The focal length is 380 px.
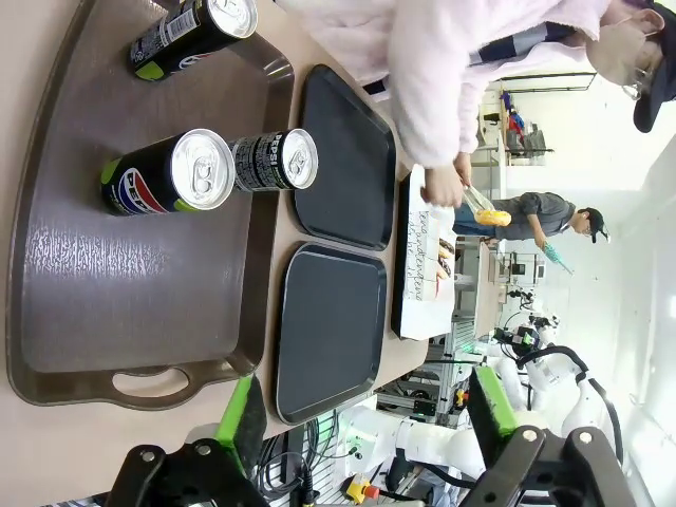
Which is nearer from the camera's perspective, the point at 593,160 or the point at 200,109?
the point at 200,109

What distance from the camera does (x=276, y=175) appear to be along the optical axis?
1.002 ft

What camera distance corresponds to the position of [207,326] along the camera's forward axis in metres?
0.385

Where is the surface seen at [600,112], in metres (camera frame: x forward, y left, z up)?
(3.353, -2.937, 1.637)

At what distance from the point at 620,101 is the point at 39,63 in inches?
189.66

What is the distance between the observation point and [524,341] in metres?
0.987

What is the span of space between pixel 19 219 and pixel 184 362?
8.38 inches

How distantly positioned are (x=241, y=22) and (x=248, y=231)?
24.3 centimetres

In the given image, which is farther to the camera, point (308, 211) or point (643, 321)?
point (643, 321)

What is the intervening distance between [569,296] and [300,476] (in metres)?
3.859

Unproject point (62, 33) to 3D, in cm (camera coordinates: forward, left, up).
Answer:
(21.3, 22.4, 18.4)

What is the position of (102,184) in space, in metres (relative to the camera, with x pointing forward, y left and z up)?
(0.266, 0.190, 0.060)

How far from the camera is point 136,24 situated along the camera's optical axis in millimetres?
274

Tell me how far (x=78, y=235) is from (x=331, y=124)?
16.76 inches

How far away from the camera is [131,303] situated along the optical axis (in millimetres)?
304

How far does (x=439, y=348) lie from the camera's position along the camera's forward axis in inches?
98.94

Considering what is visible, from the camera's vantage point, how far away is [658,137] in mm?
2765

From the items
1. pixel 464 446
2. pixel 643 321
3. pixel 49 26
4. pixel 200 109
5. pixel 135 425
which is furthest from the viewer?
pixel 643 321

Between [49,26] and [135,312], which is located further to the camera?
[135,312]

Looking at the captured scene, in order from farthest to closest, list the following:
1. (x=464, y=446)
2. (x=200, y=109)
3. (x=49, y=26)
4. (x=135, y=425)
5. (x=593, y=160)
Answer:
(x=593, y=160), (x=464, y=446), (x=200, y=109), (x=135, y=425), (x=49, y=26)

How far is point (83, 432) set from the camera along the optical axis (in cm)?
25.5

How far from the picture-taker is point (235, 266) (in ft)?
1.369

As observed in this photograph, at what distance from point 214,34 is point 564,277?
434.5 cm
